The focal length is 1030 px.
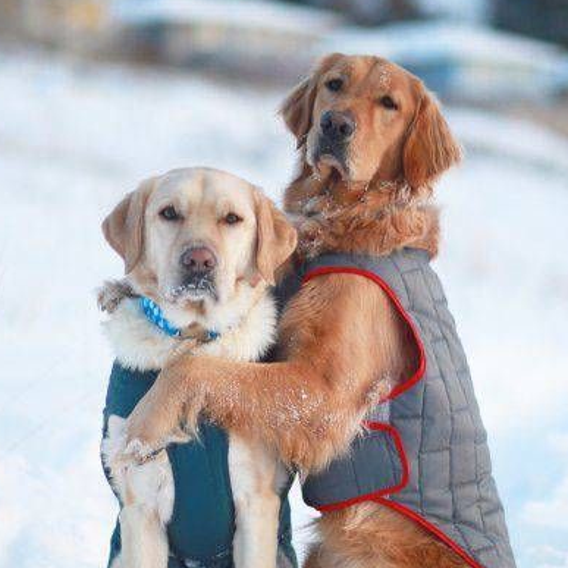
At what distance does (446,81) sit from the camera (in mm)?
40033

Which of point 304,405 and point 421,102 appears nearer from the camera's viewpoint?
point 304,405

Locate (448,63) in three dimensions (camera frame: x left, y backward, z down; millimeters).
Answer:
(-6373, -40061, -8521)

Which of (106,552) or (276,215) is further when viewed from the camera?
(106,552)

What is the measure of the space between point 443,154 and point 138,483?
4.77 feet

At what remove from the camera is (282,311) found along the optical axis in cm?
310

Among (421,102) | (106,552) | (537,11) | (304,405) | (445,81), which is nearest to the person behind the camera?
(304,405)

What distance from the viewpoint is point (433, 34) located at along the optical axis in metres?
42.0

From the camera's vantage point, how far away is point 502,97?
35287mm

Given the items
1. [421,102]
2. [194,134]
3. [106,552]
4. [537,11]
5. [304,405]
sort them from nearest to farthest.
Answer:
[304,405] < [421,102] < [106,552] < [194,134] < [537,11]

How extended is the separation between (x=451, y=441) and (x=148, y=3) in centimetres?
4091

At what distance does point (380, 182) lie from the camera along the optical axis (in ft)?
11.0

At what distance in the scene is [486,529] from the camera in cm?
300

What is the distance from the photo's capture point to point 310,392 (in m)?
2.81

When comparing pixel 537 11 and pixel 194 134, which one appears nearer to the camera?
pixel 194 134

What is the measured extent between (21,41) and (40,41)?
89 centimetres

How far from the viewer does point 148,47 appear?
98.8ft

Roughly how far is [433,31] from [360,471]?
137ft

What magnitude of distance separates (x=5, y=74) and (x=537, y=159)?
40.8 feet

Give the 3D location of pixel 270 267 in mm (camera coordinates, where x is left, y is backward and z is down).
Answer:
(39, -3035, -47)

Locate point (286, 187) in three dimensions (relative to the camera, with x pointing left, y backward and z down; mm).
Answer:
(-10, -3543, -332)

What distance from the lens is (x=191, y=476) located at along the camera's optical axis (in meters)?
2.84

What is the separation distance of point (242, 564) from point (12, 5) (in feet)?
86.3
